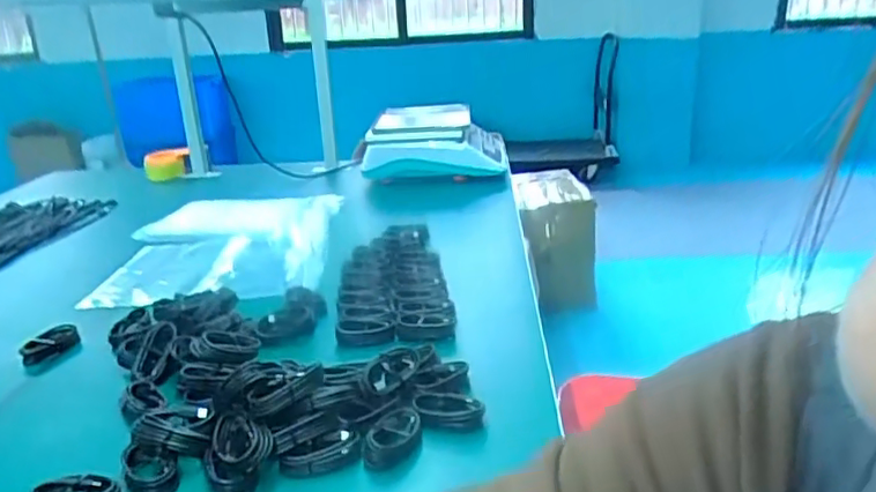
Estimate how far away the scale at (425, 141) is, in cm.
151.9
